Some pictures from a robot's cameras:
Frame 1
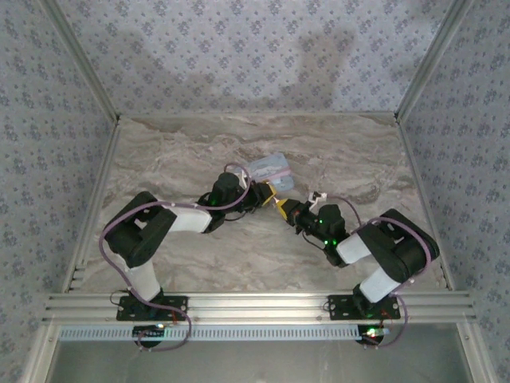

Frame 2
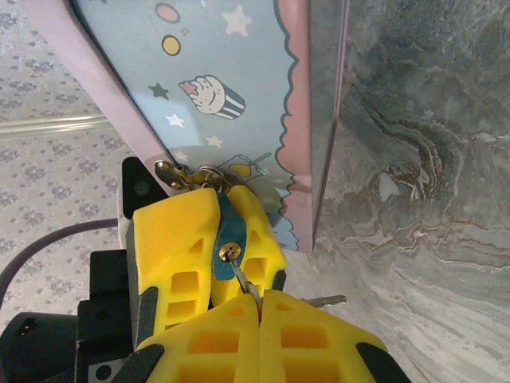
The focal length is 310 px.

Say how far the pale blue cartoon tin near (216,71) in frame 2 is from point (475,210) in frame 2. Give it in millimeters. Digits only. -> 121
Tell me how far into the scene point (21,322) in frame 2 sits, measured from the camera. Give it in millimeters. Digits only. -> 182
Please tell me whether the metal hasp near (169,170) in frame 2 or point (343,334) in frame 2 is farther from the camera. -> metal hasp near (169,170) in frame 2
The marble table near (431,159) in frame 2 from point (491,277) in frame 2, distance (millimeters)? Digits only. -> 58
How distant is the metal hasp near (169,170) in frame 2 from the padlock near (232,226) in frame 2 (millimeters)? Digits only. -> 38
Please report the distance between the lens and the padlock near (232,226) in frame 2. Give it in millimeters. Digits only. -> 104
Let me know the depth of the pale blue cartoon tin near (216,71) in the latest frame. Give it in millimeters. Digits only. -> 78
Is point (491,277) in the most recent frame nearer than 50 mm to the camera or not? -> No.
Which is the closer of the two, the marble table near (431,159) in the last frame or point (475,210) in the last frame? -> point (475,210) in the last frame
